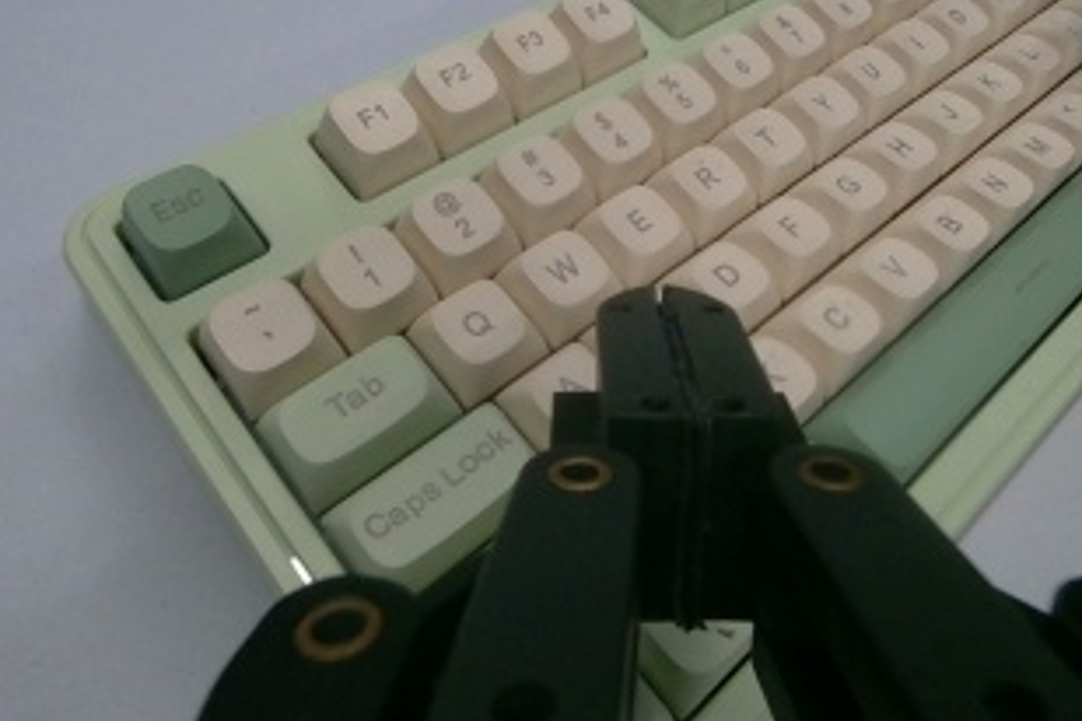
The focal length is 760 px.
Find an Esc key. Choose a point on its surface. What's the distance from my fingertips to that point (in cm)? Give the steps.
Where the fingertips would meet: at (643, 359), depth ≈ 11.4 cm
Esc key: at (190, 229), depth ≈ 12.6 cm
Forward = object depth − fingertip depth = 12.6 − 11.4 = 1.2 cm
Right of the fingertips ≈ -7.4 cm
Down from the fingertips ≈ -2.1 cm
Straight-line distance = √(forward² + right² + down²) = √(1.2² + (-7.4)² + (-2.1)²) = 7.8 cm
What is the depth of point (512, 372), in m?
0.13
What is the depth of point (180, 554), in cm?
13.3
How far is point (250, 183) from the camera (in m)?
0.14
